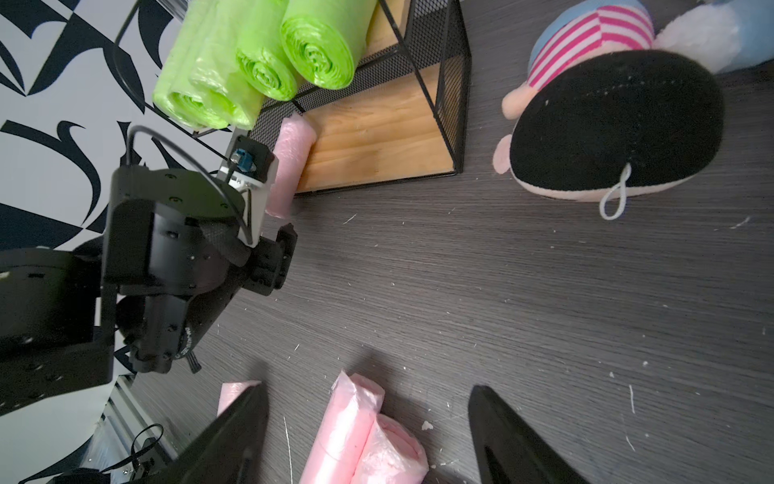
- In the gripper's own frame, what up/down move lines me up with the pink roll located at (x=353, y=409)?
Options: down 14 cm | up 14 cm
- down 14 cm
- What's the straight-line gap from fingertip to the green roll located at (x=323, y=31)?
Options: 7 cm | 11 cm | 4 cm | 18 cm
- 18 cm
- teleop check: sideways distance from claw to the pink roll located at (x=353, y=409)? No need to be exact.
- left 2 cm
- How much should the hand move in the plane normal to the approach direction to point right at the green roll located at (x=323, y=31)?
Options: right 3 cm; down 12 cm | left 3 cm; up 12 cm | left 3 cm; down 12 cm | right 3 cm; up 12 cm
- left 3 cm; up 12 cm
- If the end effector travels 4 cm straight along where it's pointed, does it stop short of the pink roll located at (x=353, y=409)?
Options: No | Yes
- Yes
